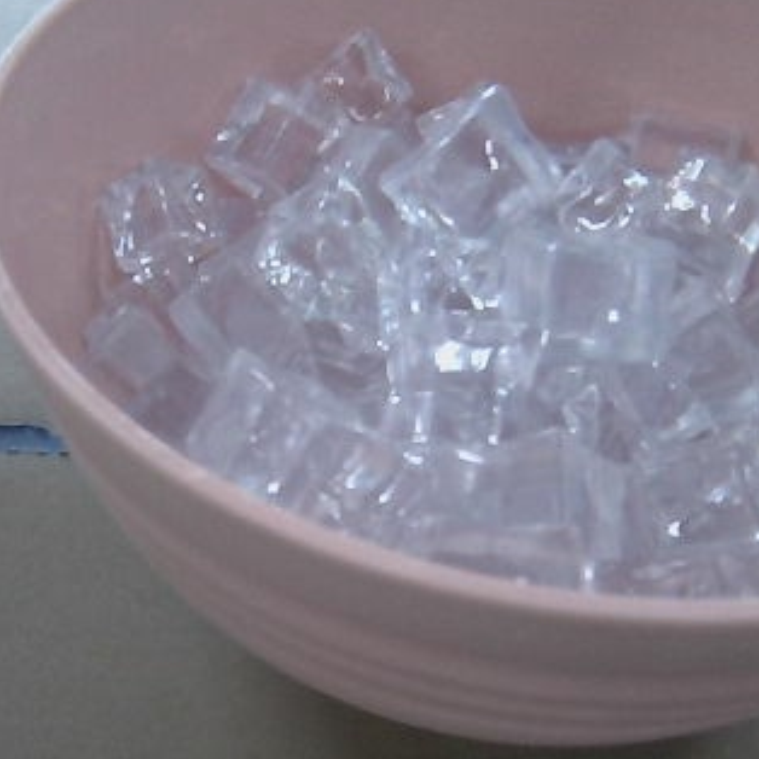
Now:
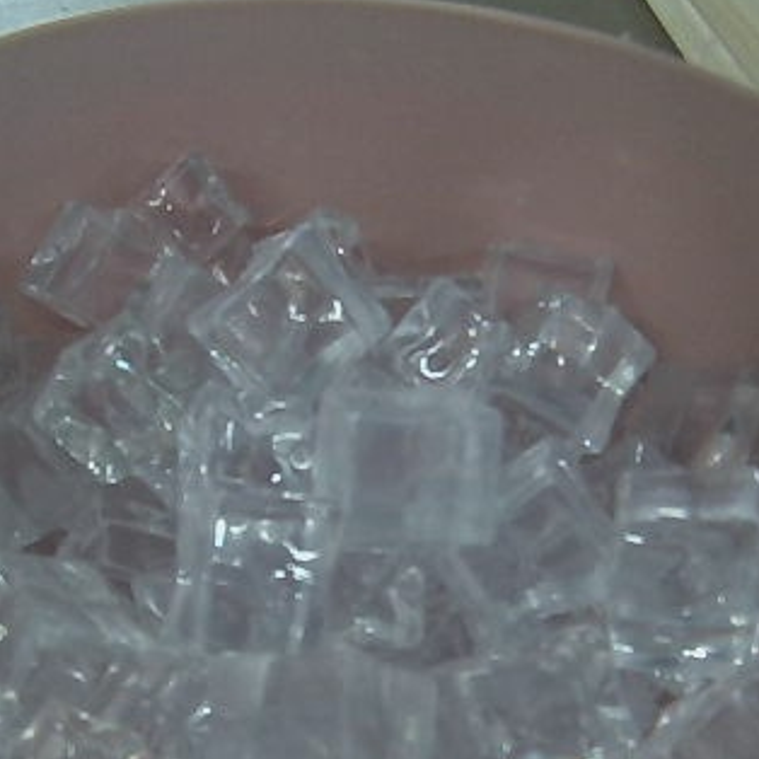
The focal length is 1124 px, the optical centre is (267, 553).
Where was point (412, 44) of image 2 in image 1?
out of view
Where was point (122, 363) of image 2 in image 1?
[333, 213]
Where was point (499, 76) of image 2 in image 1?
out of view
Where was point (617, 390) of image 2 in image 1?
[749, 247]
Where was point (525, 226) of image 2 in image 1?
[661, 100]
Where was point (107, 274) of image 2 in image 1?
[284, 147]
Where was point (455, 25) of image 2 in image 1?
out of view
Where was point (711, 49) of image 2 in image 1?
out of view
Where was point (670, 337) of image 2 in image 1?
out of view
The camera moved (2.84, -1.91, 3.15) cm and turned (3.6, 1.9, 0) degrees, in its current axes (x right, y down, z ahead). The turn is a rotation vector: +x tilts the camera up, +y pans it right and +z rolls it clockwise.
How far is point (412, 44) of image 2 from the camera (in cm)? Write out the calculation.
In image 1: out of view, so can't triangulate
Depth ≈ 23.5 cm
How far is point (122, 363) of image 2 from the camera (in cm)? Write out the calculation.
In image 1: (333, 213)
Lens distortion: small
With the camera's turn undone = (333, 213) rotated by (-3.6, -1.9, 0) degrees = (295, 289)
Shift in x = 295 - 122 = 173 px
Pixels from centre = 295 - 267 = 28 px
Depth = (focal length × move right - pixels from centre × move ahead) / shift = (1124 × 2.84 - 28 × 3.15) / 173 = (3192.16 - 88.2) / 173 = 3103.96 / 173 = 17.9 cm
